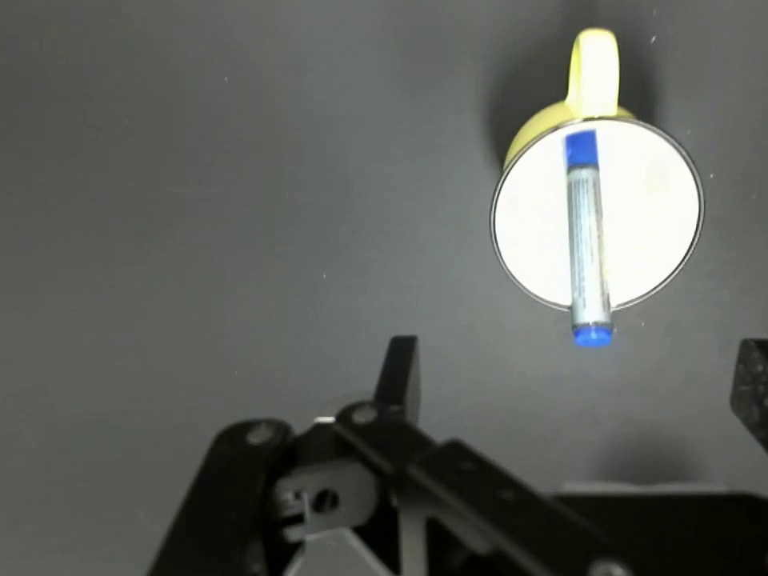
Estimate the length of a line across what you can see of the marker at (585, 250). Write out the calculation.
Actual span ≈ 9.8 cm
Endpoints: (576, 135), (593, 347)
Span in the image = √((593 - 576)² + (347 - 135)²) = 213 px
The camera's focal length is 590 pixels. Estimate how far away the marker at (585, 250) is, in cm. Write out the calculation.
Distance = focal length · actual span / span in the image = 590 · 9.8 / 213 = 27.1 cm
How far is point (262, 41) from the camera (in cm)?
33.4
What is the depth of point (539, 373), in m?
0.418
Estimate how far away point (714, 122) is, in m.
0.334
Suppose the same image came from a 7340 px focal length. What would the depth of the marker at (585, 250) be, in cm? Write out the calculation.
Distance = focal length · actual span / span in the image = 7340 · 9.8 / 213 = 337.7 cm
